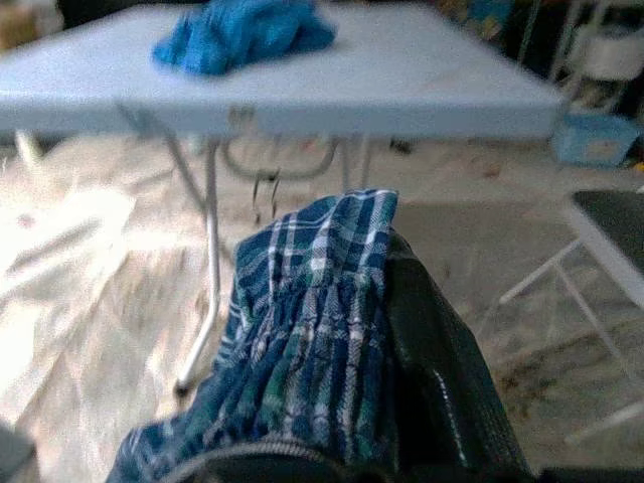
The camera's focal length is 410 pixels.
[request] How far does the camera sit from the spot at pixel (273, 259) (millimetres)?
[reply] 91
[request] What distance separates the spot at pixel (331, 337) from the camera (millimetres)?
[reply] 66
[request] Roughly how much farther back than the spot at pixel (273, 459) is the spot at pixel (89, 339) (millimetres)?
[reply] 1037
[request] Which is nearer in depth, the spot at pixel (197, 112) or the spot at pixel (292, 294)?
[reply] spot at pixel (292, 294)
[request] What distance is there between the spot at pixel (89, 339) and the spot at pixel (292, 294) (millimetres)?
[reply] 1226
